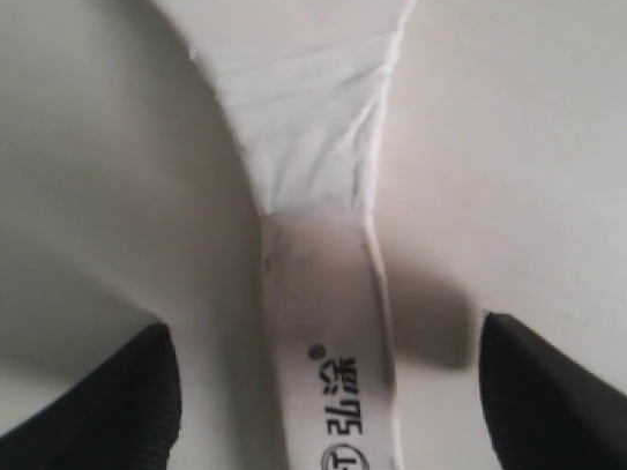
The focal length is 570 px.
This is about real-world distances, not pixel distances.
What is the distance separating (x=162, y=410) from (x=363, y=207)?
53 mm

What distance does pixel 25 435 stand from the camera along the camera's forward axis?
0.259 feet

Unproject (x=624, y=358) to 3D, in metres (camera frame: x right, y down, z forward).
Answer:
(0.072, 0.028, 0.133)

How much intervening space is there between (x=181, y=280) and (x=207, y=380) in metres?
0.025

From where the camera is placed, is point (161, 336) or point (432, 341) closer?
point (161, 336)

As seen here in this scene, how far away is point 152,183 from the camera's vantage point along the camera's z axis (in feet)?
0.371

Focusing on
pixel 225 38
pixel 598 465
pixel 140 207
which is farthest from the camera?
pixel 140 207

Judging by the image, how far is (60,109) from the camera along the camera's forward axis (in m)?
0.107

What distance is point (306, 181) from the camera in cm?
10.2

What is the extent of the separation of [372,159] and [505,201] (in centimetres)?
3.4

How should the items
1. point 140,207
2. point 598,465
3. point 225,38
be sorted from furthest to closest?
1. point 140,207
2. point 225,38
3. point 598,465

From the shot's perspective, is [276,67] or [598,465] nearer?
[598,465]

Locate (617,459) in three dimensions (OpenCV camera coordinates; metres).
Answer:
(0.036, 0.026, 0.068)

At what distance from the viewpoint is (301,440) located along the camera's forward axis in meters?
0.122

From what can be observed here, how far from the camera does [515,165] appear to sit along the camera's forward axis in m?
0.115

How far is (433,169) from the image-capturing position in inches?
4.51

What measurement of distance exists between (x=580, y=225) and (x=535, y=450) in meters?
0.050

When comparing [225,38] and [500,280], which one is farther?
[500,280]

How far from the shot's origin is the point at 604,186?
0.118 meters

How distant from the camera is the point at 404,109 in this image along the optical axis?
110mm

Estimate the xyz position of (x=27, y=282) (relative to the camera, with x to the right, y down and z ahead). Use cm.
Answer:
(-5.9, 1.0, 11.9)

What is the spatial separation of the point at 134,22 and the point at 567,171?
8.9 cm

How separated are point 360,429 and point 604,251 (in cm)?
6.5
